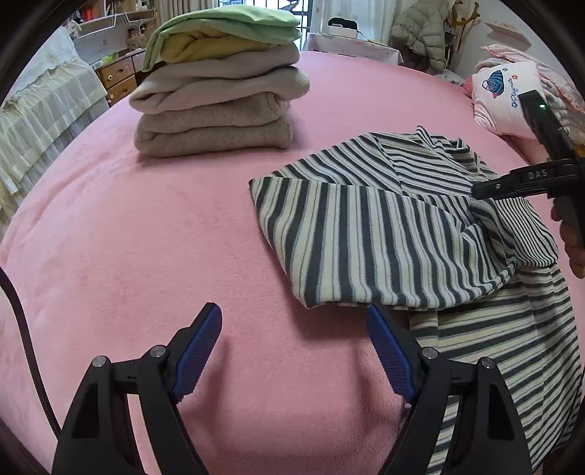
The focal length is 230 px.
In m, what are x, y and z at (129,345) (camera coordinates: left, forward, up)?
(0.119, 0.123, -0.072)

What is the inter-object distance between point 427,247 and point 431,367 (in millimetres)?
137

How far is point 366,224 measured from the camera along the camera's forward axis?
183 millimetres

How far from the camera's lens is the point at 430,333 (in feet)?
0.427

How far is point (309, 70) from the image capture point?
1.826 ft

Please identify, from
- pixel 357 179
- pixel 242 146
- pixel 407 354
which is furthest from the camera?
pixel 242 146

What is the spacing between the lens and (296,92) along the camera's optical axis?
228 millimetres

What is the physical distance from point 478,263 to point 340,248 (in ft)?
0.494

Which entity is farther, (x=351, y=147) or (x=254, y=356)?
(x=351, y=147)

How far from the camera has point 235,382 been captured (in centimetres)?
12.0

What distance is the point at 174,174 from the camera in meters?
0.234

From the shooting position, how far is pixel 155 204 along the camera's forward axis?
0.668 ft

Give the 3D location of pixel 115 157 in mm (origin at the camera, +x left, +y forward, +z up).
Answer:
(284, 259, 145)

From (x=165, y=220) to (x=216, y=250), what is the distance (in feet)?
0.226

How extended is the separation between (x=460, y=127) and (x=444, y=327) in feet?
1.961

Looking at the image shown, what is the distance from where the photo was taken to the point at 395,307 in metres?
0.135

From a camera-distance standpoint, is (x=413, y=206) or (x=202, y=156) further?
(x=202, y=156)

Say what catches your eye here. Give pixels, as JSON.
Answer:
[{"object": "pink pillow", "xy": [504, 98]}, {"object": "white lace cover", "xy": [40, 120]}]
